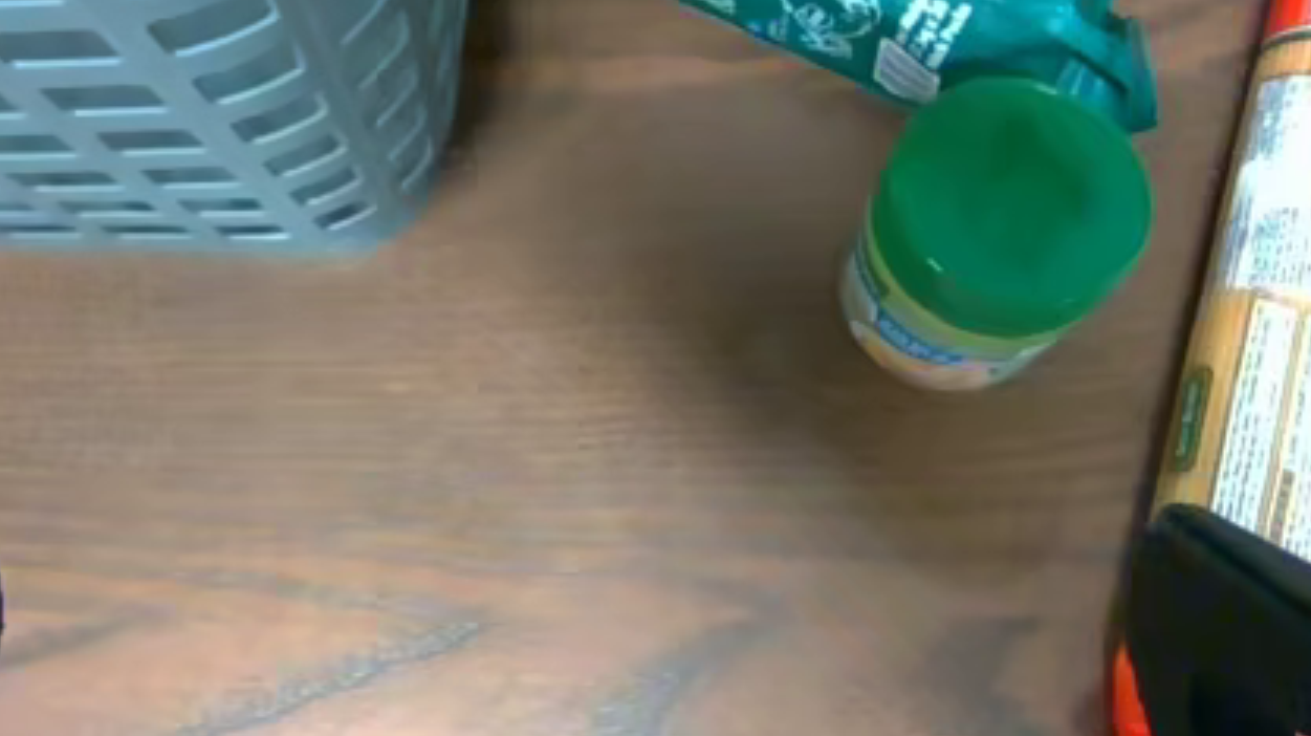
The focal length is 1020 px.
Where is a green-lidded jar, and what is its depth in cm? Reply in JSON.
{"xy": [1007, 218], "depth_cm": 25.6}
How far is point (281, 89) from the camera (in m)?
0.228
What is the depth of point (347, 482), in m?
0.325
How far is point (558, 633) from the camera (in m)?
0.301
